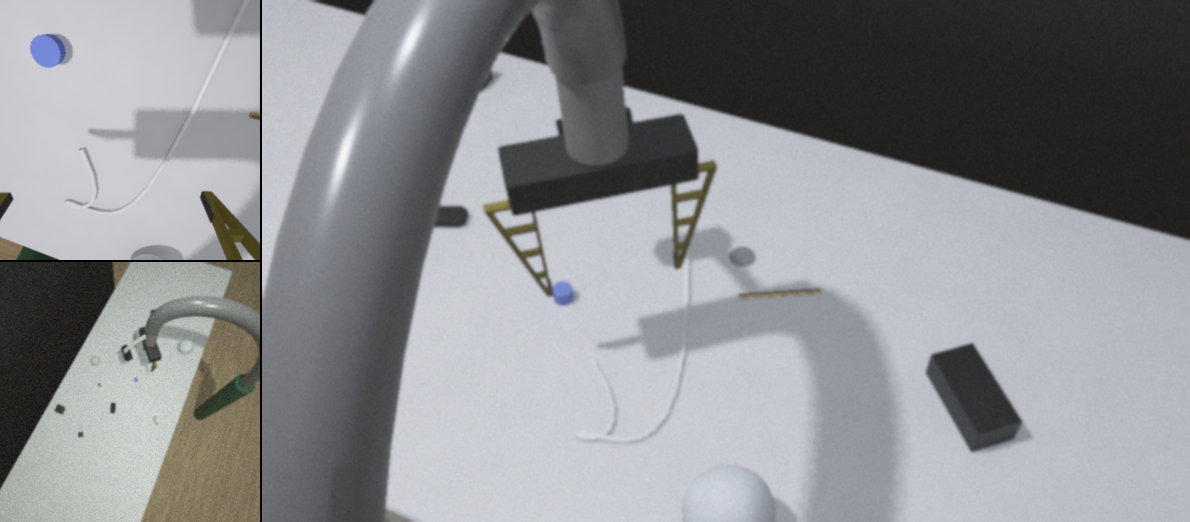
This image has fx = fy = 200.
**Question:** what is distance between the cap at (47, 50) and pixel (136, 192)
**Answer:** 14.7 cm

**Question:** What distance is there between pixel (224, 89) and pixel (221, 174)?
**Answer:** 8.4 cm

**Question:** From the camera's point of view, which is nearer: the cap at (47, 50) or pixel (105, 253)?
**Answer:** The cap at (47, 50)

